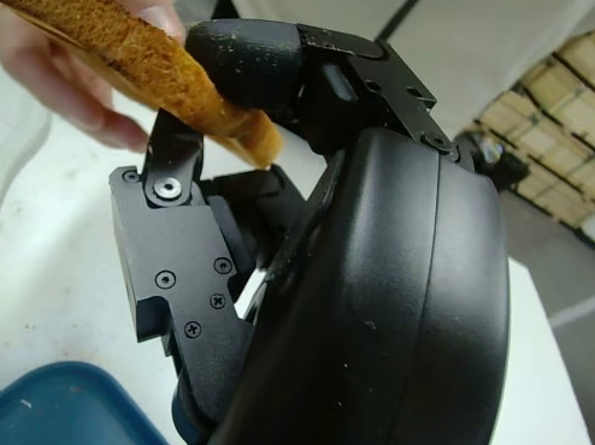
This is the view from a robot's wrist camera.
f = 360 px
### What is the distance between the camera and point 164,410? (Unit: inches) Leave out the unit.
8.4

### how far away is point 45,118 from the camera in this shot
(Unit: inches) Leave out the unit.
11.4

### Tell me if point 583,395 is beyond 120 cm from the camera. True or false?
True

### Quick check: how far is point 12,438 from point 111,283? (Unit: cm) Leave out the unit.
10.1

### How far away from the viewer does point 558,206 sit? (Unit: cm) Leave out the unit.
313.2

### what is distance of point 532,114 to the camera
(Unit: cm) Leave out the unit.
285.6

